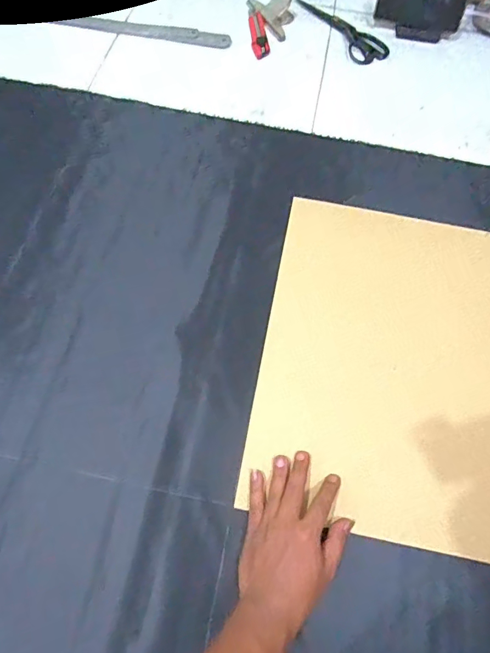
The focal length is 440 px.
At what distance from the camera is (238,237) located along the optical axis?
63.7 cm

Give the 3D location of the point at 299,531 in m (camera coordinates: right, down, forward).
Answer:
(0.053, 0.198, 0.426)

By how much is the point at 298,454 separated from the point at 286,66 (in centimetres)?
69.3

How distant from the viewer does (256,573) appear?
0.414 m

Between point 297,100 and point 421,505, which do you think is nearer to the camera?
point 421,505

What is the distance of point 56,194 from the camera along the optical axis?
0.650 meters

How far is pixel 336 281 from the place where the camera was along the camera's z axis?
1.936 feet

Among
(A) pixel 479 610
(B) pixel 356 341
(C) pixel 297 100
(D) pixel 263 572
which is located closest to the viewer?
(D) pixel 263 572

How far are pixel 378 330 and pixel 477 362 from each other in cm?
13.1

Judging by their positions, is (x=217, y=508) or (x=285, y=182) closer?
(x=217, y=508)

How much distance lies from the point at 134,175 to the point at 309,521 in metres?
0.549

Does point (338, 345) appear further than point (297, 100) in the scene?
No

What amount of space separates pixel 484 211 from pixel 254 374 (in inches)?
18.61

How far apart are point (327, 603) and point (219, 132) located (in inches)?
26.16

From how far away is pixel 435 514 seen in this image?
19.39 inches

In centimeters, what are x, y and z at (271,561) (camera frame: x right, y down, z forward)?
(2.5, 21.9, 41.1)

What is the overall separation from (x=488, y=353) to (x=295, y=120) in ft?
1.580

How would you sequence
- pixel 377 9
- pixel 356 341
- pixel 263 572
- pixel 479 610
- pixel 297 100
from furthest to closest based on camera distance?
pixel 377 9 > pixel 297 100 > pixel 356 341 > pixel 479 610 > pixel 263 572

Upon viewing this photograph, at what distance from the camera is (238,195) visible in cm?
67.1

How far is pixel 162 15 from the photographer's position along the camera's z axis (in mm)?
836

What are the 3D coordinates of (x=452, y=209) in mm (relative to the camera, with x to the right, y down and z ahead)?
(336, -189, 707)

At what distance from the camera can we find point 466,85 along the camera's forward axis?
775mm

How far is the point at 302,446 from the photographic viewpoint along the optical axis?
1.710 feet
